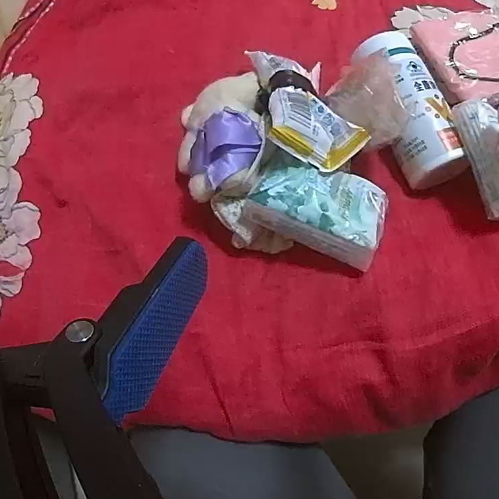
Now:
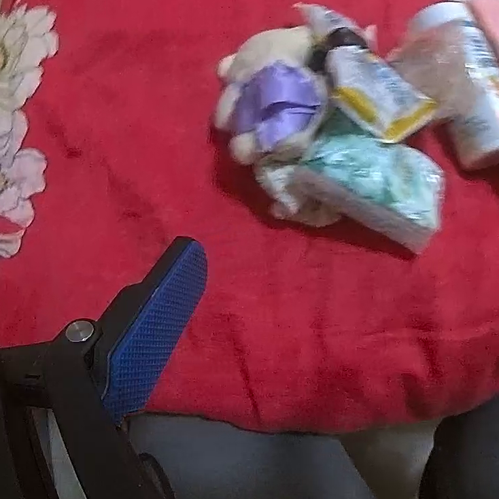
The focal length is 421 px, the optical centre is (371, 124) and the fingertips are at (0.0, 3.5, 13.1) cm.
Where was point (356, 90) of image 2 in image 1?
[289, 128]
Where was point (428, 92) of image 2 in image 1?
[359, 121]
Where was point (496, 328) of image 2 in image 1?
[447, 336]
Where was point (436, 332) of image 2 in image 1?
[388, 343]
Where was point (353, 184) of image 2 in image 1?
[293, 212]
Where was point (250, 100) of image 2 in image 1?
[202, 145]
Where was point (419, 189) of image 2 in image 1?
[358, 211]
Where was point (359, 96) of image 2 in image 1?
[292, 133]
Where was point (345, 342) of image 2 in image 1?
[303, 356]
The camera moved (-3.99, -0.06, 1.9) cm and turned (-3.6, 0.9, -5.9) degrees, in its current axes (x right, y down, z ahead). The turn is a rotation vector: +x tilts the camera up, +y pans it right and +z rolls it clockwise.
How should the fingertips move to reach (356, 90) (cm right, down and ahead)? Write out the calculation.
Match in image 1: (289, 128)
Lens distortion: small
Without the rotation = (289, 128) rotated by (3.6, -0.9, 5.9) degrees = (283, 93)
Parallax in x = 283 − 356 = -73 px
Pixels from centre = 283 − 371 = -88 px
Depth = (focal length × move right − pixels from centre × move ahead) / parallax = (421 × (-3.99) − (-88) × 1.9) / (-73) = (-1679.79 − (-167.2)) / (-73) = -1512.59 / (-73) = 20.7 cm
Right of the camera = (x − centre x) × depth / focal length = (356 − 371) × 20.7 / 421 = -0.7 cm
Down from the camera = (y − centre y) × depth / focal length = (90 − 124) × 20.7 / 421 = -1.7 cm
Offset = (right, down, depth) − fingertips = (-0.7, -1.7, 20.7) − (0.0, 3.5, 13.1) = (-0.7, -5.2, 7.6) cm
Is that point where the fingertips would close? no
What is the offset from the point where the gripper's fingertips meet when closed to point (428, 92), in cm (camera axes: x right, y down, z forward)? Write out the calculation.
Match in image 1: (359, 121)
Lens distortion: small
Without the rotation = (359, 121) rotated by (3.6, -0.9, 5.9) degrees = (354, 93)
Parallax in x = 354 − 428 = -74 px
Pixels from centre = 354 − 371 = -17 px
Depth = (focal length × move right − pixels from centre × move ahead) / parallax = (421 × (-3.99) − (-17) × 1.9) / (-74) = (-1679.79 − (-32.3)) / (-74) = -1647.49 / (-74) = 22.3 cm
Right of the camera = (x − centre x) × depth / focal length = (428 − 371) × 22.3 / 421 = 3.0 cm
Down from the camera = (y − centre y) × depth / focal length = (92 − 124) × 22.3 / 421 = -1.7 cm
Offset = (right, down, depth) − fingertips = (3.0, -1.7, 22.3) − (0.0, 3.5, 13.1) = (3.0, -5.2, 9.2) cm
Is that point where the fingertips would close? no
